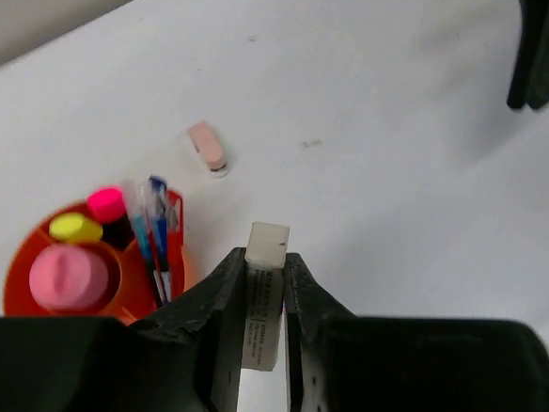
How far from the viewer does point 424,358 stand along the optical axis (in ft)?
0.102

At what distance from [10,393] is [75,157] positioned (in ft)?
1.516

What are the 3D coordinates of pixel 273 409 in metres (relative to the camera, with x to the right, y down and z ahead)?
(-0.001, 0.202, 0.358)

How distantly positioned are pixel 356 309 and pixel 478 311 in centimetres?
13.4

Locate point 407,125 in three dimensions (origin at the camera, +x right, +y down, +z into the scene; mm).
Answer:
(164, -99, 455)

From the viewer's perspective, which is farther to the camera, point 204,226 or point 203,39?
point 203,39

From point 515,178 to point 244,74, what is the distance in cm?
35.5

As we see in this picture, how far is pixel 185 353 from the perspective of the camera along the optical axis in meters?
0.052

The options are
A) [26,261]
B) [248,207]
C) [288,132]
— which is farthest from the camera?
[288,132]

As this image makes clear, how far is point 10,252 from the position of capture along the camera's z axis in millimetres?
400

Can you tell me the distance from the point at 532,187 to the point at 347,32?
304 millimetres

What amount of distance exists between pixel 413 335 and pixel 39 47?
58.8cm

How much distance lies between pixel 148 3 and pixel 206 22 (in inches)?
3.34

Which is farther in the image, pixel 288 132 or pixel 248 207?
pixel 288 132

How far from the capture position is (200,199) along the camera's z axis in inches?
16.60

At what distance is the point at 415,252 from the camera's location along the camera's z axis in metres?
0.408

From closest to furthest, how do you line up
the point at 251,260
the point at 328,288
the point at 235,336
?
the point at 235,336
the point at 251,260
the point at 328,288

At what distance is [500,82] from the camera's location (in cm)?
47.7

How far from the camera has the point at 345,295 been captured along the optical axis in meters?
0.393

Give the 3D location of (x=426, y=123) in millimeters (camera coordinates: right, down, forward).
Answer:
(188, -102, 456)

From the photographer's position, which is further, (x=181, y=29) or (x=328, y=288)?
(x=181, y=29)

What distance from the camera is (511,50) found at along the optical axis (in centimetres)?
49.2

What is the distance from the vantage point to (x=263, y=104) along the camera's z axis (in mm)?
460
